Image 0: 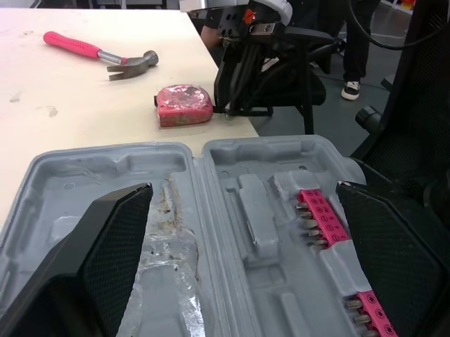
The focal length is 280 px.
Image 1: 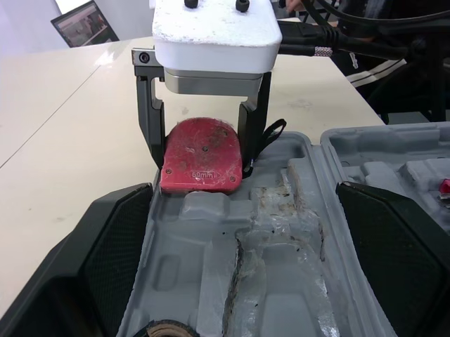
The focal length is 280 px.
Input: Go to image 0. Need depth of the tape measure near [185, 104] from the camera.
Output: approximately 29.2 centimetres
